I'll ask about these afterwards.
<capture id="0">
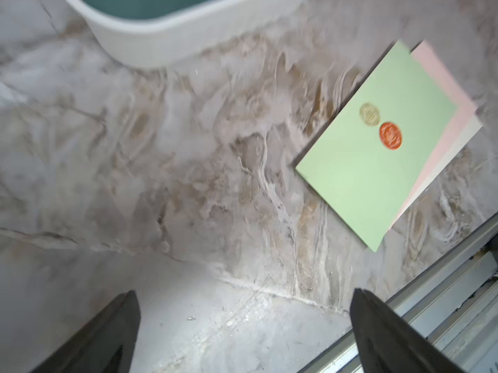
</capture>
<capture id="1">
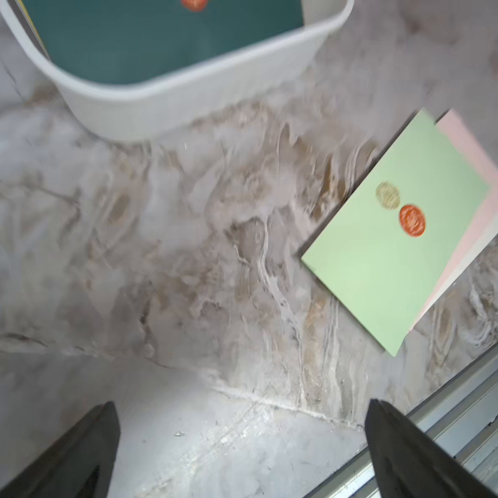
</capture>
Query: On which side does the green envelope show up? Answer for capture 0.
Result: right
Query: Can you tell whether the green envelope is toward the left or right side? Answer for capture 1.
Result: right
